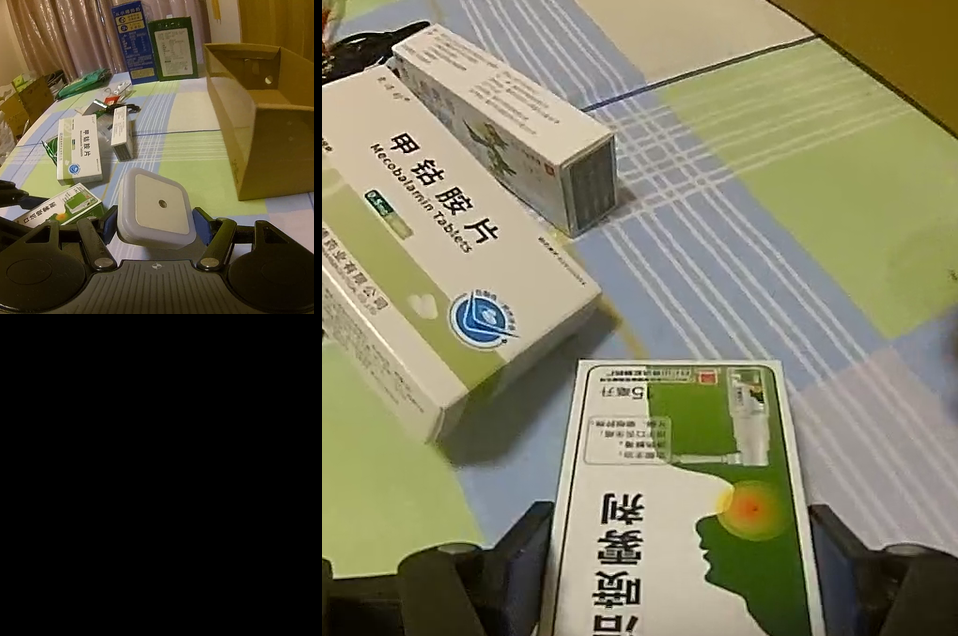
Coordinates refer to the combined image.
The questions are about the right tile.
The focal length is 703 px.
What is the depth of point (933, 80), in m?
0.296
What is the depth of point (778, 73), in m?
0.330
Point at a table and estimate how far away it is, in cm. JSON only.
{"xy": [785, 144], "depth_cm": 29.8}
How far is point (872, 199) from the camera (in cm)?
27.8
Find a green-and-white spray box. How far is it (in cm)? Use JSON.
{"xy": [686, 528], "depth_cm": 14.1}
